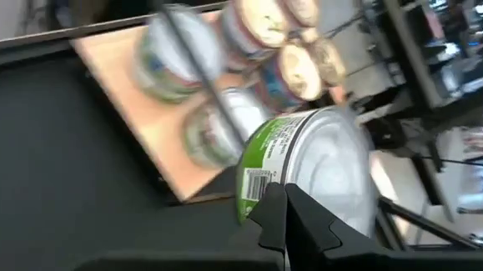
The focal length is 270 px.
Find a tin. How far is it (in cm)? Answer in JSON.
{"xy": [291, 82], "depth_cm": 34.7}
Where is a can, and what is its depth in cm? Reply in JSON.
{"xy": [280, 162], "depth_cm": 11.1}
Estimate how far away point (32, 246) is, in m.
0.24
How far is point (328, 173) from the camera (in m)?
0.13
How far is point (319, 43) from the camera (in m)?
0.42
